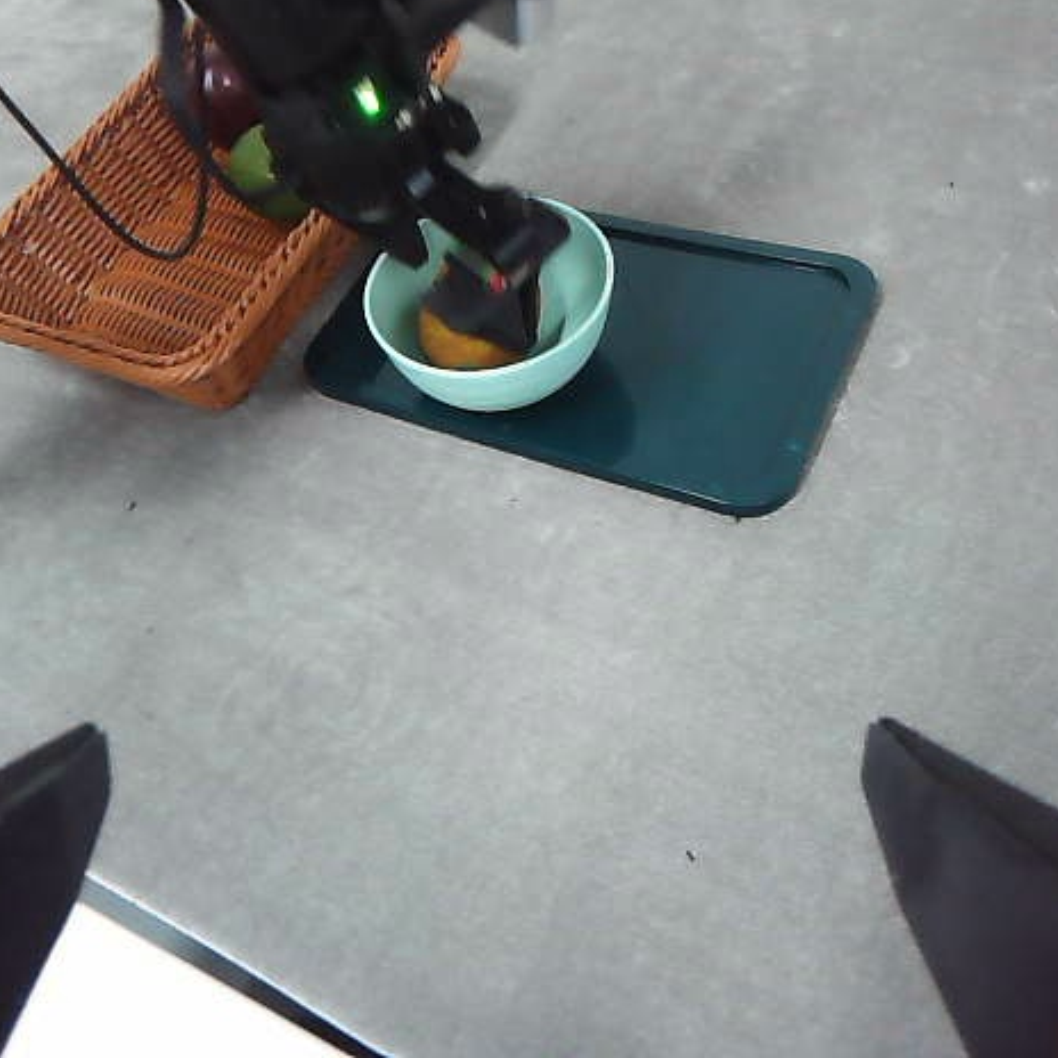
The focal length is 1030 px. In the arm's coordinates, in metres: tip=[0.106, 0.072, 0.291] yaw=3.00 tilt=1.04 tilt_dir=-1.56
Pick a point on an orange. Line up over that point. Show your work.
Orange: pixel (461, 338)
Going straight down, the gripper lands: below the image
Gap right in the image ≈ -0.067 m
Gap up in the image ≈ 0.308 m
Image right, in the arm's axes = (cos(yaw), sin(yaw)) = (cos(3.00), sin(3.00)) = (-0.990, 0.141)
Image up, in the arm's axes = (-sin(yaw), cos(yaw)) = (-0.141, -0.990)
Move = gap right × image right + gap up × image up = -0.067 × (-0.990, 0.141) + 0.308 × (-0.141, -0.990) = (0.023, -0.314) m
New position = tip + move = (0.106, 0.072) + (0.023, -0.314) = (0.129, -0.242) m
Length of the move = √(0.023² + (-0.314)²) = 0.315 m
Already lined up (within 0.02 m)? 0.315 ≥ 0.02, so no
